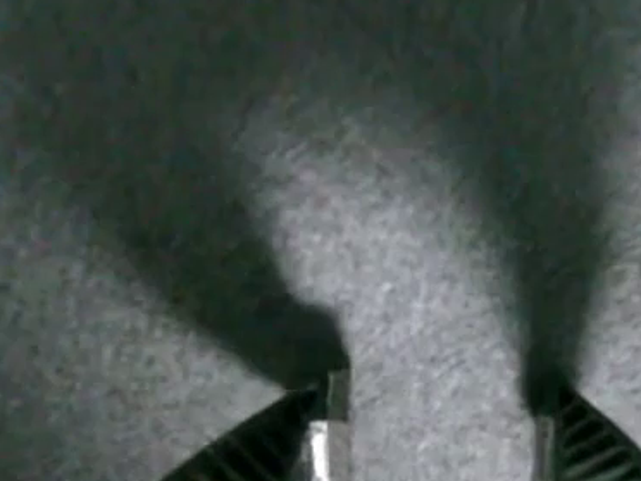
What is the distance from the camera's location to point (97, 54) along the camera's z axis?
118mm

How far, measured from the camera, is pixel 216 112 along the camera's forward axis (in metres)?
0.119

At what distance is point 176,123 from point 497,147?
0.048 meters

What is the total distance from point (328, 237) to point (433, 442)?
47 mm

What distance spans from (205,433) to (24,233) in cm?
4.8

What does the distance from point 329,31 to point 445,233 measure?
0.115ft

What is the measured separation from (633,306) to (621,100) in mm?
35

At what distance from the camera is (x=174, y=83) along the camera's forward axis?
0.118m

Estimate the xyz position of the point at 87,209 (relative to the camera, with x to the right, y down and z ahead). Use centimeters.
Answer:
(-3.6, -0.5, 12.8)

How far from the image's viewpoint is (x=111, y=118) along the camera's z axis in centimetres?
12.1

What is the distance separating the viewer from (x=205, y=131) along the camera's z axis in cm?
12.1

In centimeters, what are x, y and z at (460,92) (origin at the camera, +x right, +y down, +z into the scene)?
(2.0, -2.1, 11.4)

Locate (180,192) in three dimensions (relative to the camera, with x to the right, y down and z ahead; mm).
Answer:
(-22, -7, 126)

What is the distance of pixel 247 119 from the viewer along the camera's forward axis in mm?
119

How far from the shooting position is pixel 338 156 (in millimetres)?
120

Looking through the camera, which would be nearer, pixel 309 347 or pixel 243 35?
pixel 243 35

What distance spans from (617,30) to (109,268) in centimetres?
8.7

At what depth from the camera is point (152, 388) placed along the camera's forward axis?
0.144m

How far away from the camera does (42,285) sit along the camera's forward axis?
136 millimetres

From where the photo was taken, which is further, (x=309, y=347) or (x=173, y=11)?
(x=309, y=347)
